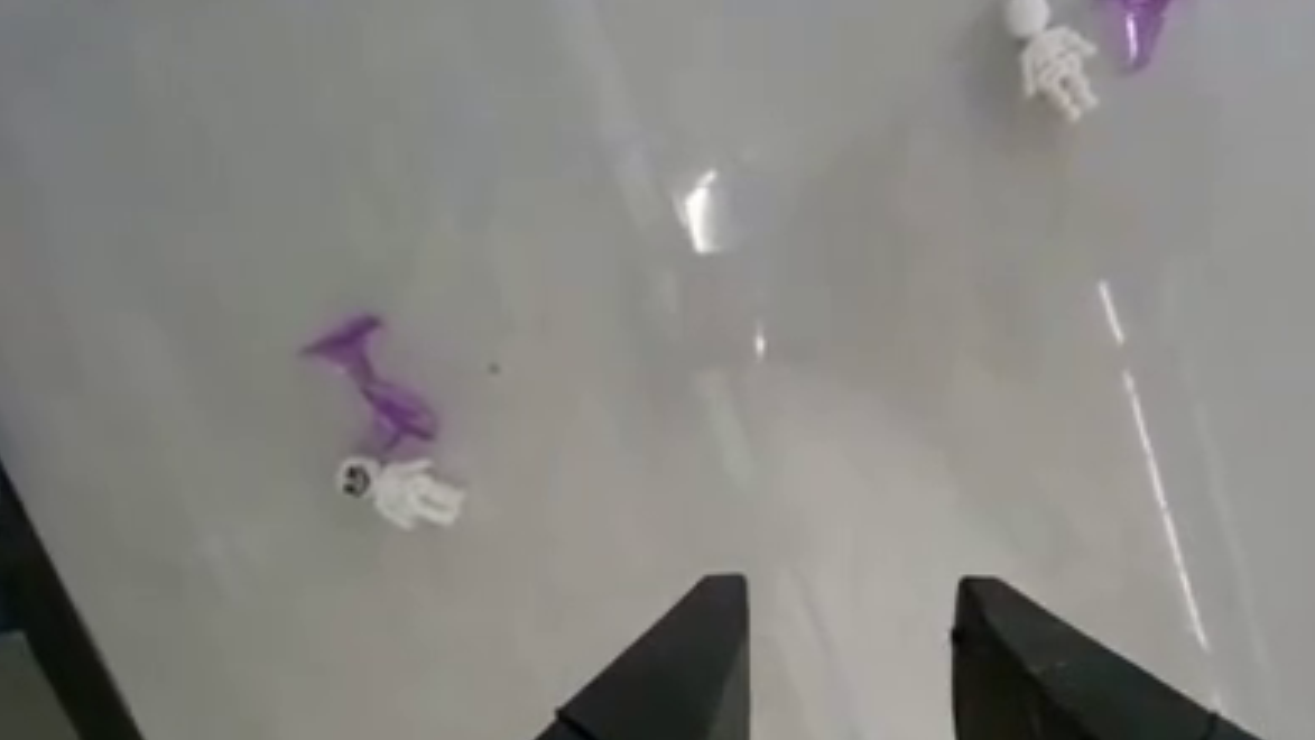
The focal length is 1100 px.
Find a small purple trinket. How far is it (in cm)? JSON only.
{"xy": [408, 425], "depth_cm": 31.0}
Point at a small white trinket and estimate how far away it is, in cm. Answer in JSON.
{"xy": [1057, 52], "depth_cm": 27.3}
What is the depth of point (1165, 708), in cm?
7.8
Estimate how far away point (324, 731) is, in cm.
33.3
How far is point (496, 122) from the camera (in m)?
0.292
